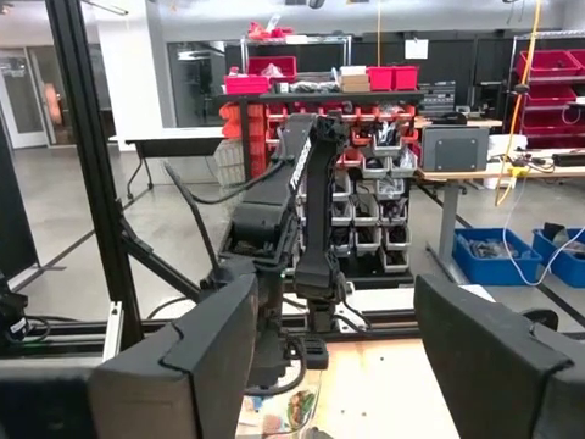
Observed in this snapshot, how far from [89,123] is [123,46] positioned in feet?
16.03

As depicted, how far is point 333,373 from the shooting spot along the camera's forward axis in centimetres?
66.5

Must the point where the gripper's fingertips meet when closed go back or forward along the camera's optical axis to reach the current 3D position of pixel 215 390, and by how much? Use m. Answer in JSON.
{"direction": "back", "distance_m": 0.041}

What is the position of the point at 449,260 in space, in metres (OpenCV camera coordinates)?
(1.091, 0.284, 2.722)

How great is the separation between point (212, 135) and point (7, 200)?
193.9 centimetres

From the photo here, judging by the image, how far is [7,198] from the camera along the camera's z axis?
8.773 ft

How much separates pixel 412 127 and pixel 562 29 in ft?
11.74

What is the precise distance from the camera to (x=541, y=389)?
5.9 cm

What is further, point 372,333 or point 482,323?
point 372,333

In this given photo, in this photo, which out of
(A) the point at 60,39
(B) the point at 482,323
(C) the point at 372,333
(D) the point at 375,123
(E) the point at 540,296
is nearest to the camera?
(B) the point at 482,323

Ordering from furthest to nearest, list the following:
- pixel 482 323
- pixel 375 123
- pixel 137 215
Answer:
pixel 137 215
pixel 375 123
pixel 482 323

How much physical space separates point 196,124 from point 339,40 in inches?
81.68

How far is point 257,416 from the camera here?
0.58 metres

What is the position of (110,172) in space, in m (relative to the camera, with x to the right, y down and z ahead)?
(-0.297, -0.077, 0.646)

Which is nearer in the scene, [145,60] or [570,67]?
[570,67]

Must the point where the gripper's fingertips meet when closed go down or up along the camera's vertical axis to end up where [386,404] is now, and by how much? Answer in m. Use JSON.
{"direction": "down", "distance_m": 0.264}

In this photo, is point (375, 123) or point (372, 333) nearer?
point (372, 333)

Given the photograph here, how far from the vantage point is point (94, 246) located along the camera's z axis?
3.18 m

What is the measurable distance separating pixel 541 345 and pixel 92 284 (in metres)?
2.90

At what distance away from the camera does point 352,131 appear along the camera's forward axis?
2194mm

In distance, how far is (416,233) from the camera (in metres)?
3.28

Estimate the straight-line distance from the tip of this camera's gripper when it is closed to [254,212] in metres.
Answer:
0.36

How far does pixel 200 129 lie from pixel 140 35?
4.512 feet

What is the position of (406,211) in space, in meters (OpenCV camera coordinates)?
(0.676, -0.047, 2.329)

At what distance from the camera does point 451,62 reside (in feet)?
14.14

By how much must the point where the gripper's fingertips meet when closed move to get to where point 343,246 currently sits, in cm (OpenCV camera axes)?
(29.9, 14.9, 231.5)

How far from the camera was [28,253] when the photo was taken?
2857mm
